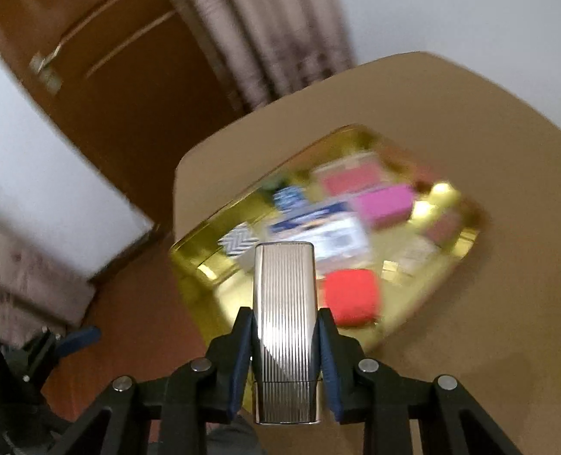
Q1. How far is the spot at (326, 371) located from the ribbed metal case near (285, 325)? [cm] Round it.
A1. 3cm

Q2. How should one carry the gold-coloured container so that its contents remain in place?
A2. Keep it level with both sides supported.

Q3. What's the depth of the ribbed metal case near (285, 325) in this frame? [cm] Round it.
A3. 10cm

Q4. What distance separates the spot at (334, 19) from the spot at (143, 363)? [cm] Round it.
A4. 146cm

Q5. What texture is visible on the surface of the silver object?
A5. Fine vertical ridges

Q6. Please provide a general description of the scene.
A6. A black gripper holds an upright silver object in front of a brown table. On the table is a shiny gold-coloured tray containing several small items, including red, pink and blue ones. A brown door, a curtain and a reddish-brown floor appear blurred in the background.

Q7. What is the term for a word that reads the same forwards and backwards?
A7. Such a word is called a palindrome.

